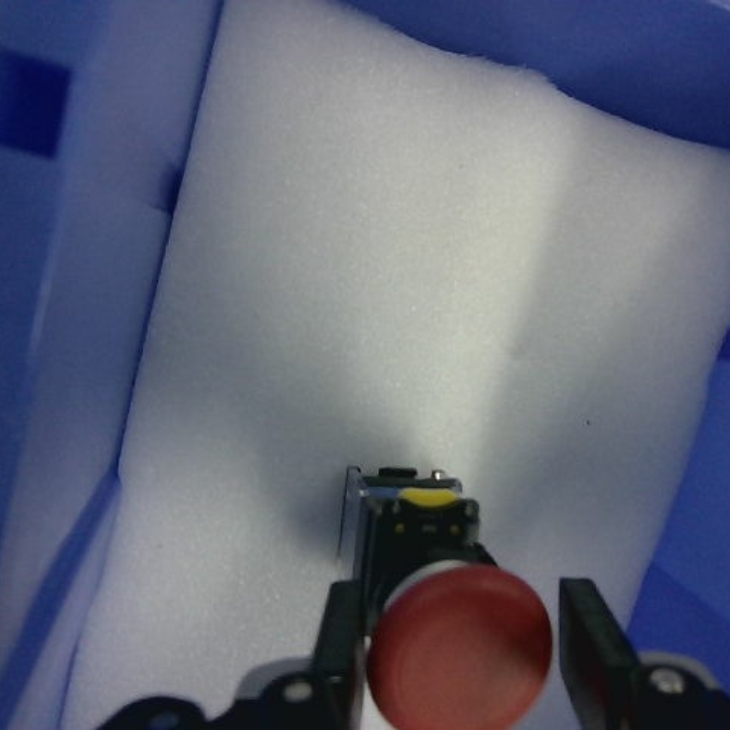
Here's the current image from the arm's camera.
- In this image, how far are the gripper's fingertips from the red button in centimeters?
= 2.5
